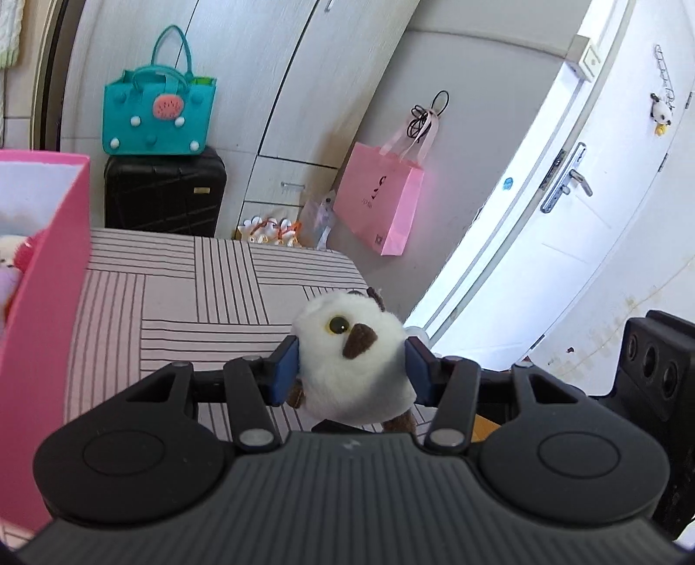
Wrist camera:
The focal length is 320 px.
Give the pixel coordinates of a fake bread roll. can't see any fake bread roll
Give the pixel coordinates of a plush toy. x=352, y=360
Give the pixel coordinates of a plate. plate not found
